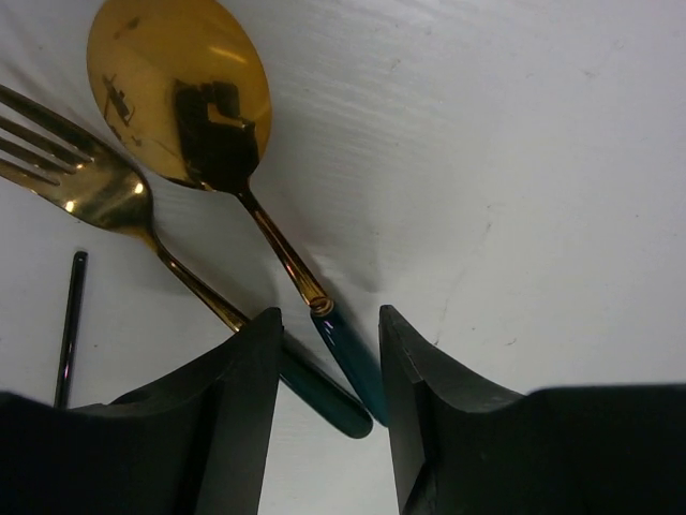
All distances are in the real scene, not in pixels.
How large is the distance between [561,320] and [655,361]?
0.09m

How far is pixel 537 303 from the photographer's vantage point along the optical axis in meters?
0.18

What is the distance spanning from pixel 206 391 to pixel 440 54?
0.10 metres

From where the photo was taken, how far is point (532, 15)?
11.2 centimetres

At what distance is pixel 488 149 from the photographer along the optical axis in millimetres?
133

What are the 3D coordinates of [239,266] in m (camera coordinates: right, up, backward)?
(-0.035, -0.002, -0.142)

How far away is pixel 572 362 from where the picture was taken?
21.4 cm

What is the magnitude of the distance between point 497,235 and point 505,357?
0.244 feet

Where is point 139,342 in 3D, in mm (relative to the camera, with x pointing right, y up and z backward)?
(-75, -30, -154)

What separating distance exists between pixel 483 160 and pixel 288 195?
6.3cm

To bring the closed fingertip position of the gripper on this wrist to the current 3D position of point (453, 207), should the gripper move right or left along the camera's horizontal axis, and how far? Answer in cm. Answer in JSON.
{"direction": "right", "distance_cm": 4.2}

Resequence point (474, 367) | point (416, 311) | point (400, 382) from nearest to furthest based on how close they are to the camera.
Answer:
point (400, 382), point (416, 311), point (474, 367)

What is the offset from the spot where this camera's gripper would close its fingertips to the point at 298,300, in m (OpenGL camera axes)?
(-0.012, 0.004, -0.007)

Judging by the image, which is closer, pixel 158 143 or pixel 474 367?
pixel 158 143

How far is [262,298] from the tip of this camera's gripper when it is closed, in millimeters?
25

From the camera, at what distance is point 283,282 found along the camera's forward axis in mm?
150

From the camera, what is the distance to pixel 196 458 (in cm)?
6.3

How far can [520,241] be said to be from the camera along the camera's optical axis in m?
0.16

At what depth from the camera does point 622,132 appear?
13.9 cm

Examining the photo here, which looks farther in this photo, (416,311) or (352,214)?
(416,311)

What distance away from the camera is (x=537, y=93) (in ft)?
0.41

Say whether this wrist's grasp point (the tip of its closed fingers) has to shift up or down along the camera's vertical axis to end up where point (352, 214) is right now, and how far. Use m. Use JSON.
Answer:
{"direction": "up", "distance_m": 0.034}

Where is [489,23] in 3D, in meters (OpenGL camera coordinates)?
(0.038, 0.063, -0.111)

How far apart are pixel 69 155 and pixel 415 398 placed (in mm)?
105

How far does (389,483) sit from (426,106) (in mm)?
217

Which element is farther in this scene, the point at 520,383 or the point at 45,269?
the point at 520,383

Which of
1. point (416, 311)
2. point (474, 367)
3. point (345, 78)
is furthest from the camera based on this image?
point (474, 367)
